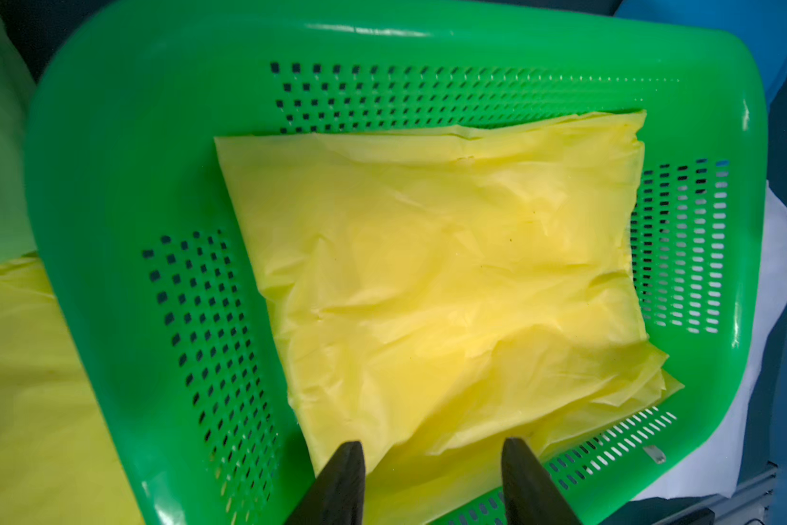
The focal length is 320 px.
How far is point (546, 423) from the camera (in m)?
0.229
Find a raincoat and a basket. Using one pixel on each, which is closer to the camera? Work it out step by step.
Raincoat: pixel (454, 259), depth ≈ 19.8 cm
Basket: pixel (107, 175), depth ≈ 9.9 cm
Depths: 9.9 < 19.8
Answer: basket
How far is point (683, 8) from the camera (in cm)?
28.0
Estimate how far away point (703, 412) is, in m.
0.257
